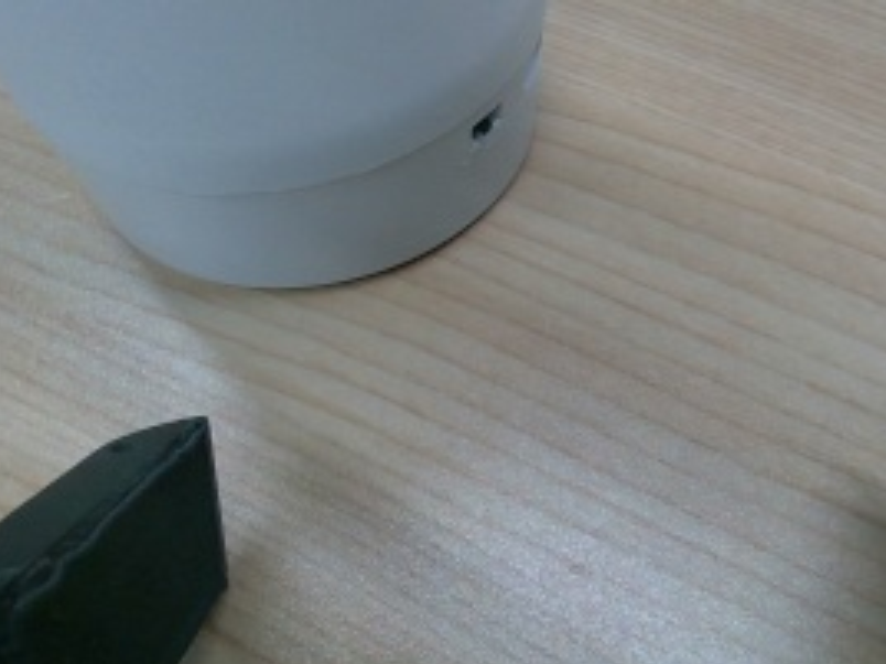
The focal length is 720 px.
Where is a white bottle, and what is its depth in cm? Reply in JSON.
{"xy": [289, 137], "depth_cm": 8.7}
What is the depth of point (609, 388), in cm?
10.7
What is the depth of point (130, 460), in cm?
7.1
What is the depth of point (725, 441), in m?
0.103
